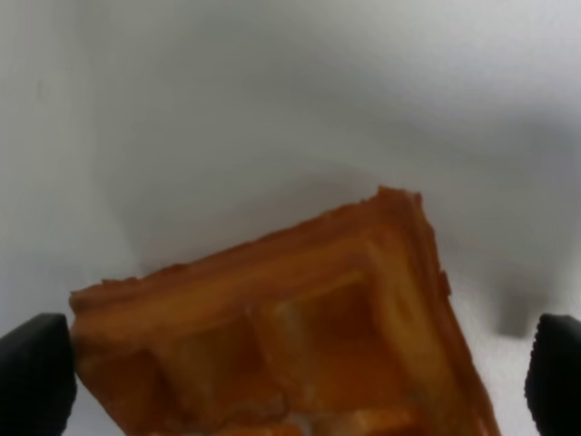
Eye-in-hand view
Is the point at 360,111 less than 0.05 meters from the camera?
nope

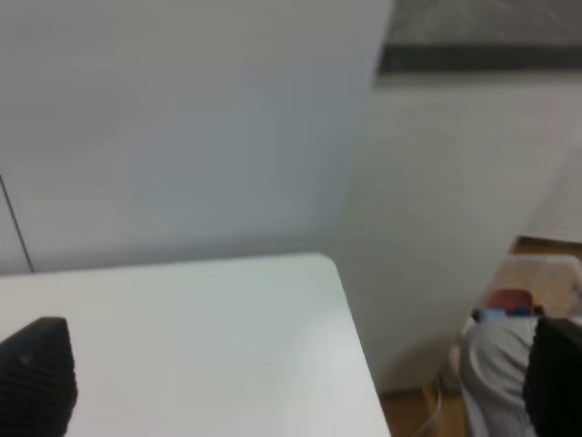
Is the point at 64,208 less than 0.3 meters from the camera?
nope

